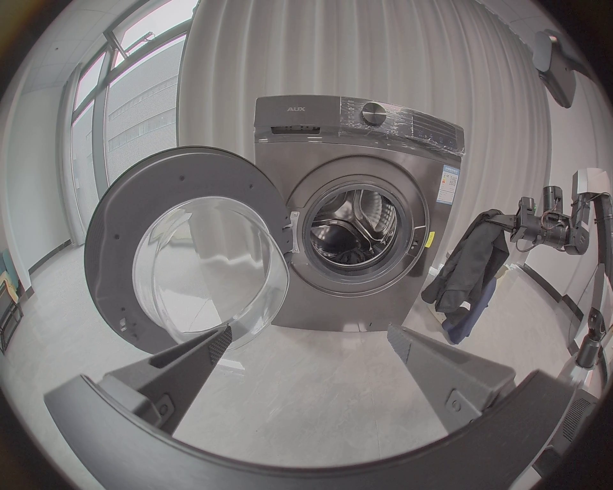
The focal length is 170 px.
Of point (383,229) and point (417,369), the more remote from the camera is point (383,229).
Between point (186,163) and point (433,322), the one that lies farther from the camera is point (433,322).
The range from the camera to point (267,110) is 13.0 inches.
Relative to the camera, point (314,183) sits at a depth of 16.7 inches.
The distance from point (186,163) to point (414,270) is 26.4 inches.
